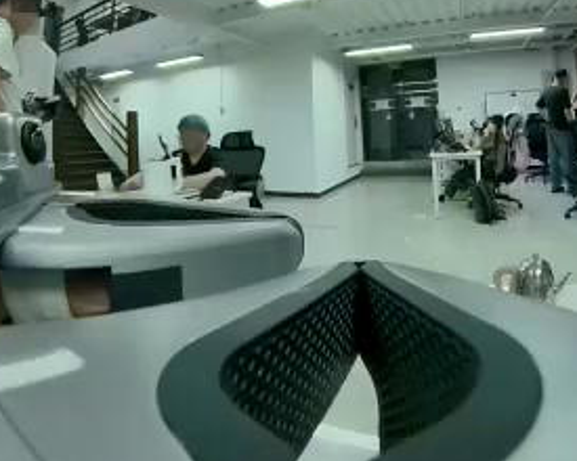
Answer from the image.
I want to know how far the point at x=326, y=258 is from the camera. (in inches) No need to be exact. 109 inches
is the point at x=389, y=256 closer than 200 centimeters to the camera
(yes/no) No
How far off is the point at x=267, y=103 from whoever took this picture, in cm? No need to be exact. 495 centimeters
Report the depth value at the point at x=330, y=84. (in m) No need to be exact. 4.91 meters
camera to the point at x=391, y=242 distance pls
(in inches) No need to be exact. 114 inches
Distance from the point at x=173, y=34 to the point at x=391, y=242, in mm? 4774 millimeters
